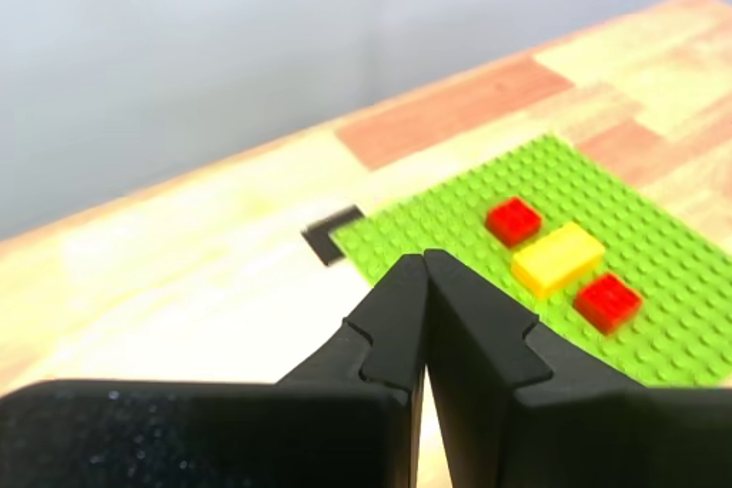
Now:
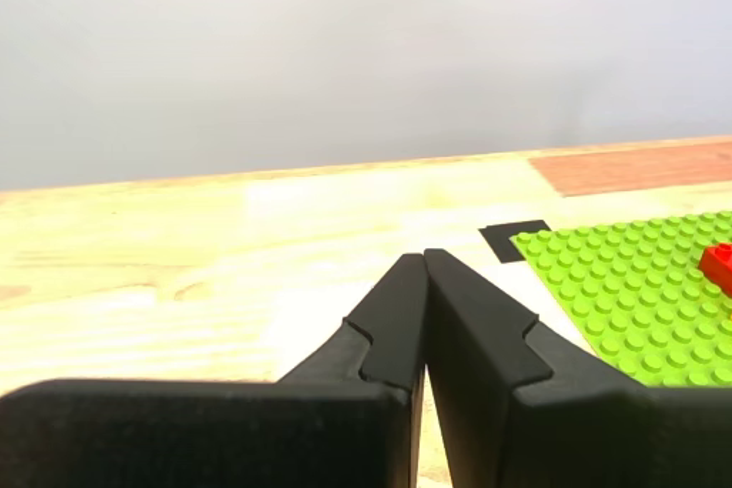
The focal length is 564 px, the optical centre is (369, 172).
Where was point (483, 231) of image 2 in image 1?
[305, 234]
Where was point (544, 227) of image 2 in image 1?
[358, 214]
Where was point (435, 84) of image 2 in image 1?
[233, 20]
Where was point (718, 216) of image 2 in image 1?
[496, 161]
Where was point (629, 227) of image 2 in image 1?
[428, 195]
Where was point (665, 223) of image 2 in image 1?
[456, 182]
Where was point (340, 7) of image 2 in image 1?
out of view
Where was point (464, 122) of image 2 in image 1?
[271, 50]
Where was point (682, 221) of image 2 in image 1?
[469, 176]
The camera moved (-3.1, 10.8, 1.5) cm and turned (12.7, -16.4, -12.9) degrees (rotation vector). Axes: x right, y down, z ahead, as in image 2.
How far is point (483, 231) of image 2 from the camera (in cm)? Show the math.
Match in image 1: (305, 234)
Lens distortion: small
With the camera's turn undone = (305, 234) rotated by (-12.7, 16.4, 12.9) degrees = (440, 368)
Shift in y = 368 − 231 = 137 px
Pixels from centre = 368 − 172 = 196 px
Depth = (focal length × move down − pixels from centre × move ahead) / shift = (564 × 10.8 − 196 × 1.5) / 137 = (6091.2 − 294) / 137 = 5797.2 / 137 = 42.3 cm
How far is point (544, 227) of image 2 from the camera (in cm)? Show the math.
Match in image 1: (358, 214)
Lens distortion: small
With the camera's turn undone = (358, 214) rotated by (-12.7, 16.4, 12.9) degrees = (500, 363)
Shift in y = 363 − 227 = 136 px
Pixels from centre = 363 − 172 = 191 px
Depth = (focal length × move down − pixels from centre × move ahead) / shift = (564 × 10.8 − 191 × 1.5) / 136 = (6091.2 − 286.5) / 136 = 5804.7 / 136 = 42.7 cm
